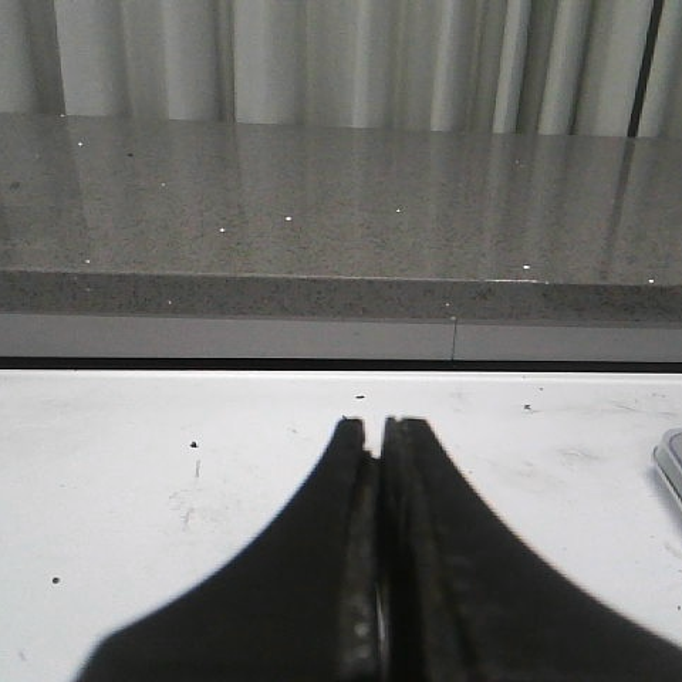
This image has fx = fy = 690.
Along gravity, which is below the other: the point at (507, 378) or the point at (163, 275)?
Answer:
The point at (507, 378) is lower.
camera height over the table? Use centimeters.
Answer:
The camera is at 34.0cm.
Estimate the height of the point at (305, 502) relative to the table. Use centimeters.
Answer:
Its height is 27.6cm.
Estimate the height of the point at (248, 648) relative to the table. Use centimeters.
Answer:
It's 28.9cm up.
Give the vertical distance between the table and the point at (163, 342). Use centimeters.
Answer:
Its height is 2.4cm.
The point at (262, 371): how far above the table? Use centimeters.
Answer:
Its height is 0.0cm.
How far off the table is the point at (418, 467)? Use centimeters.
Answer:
Its height is 27.4cm.
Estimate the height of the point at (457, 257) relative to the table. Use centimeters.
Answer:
Its height is 9.3cm.
